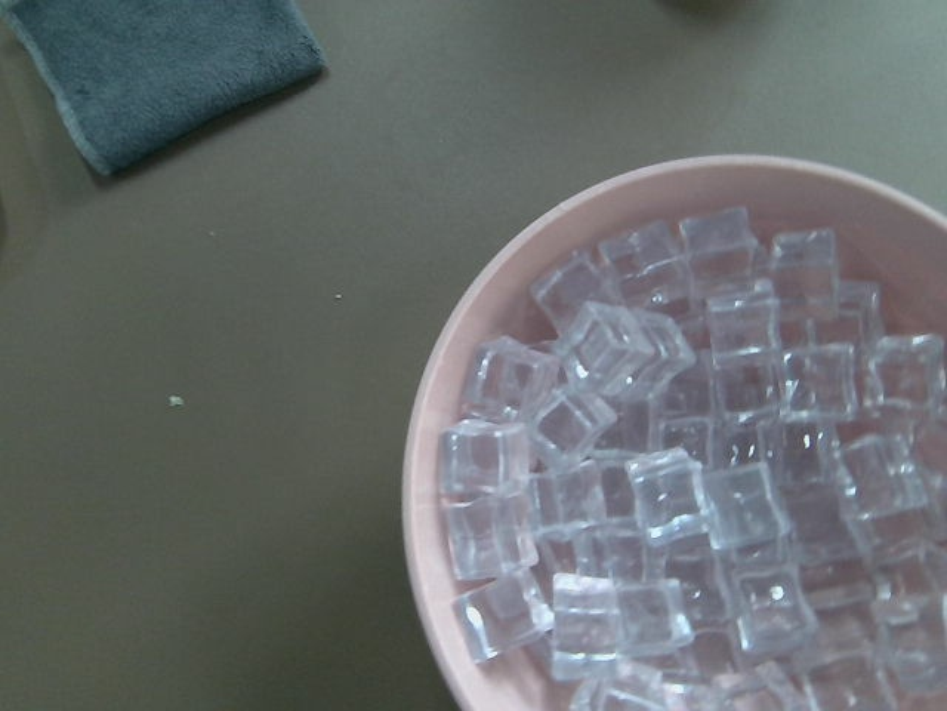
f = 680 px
Q1. Give an estimate of the distance between the pink bowl at [892, 237] and the ice at [505, 615]. Measure in inches.
A1. That's roughly 6.7in.

Q2. Edge to edge, how wide is the ice at [505, 615]? Measure in inches.
A2. My estimate is 1.0in.

